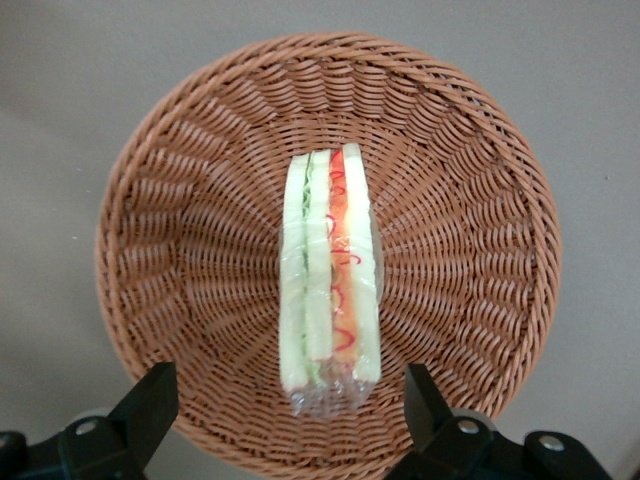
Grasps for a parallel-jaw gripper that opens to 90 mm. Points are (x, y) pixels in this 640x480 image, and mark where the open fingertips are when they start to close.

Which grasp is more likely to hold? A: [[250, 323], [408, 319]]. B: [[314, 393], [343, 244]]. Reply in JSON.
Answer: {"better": "A", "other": "slips"}

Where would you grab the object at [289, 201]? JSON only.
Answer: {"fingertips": [[255, 300], [401, 310]]}

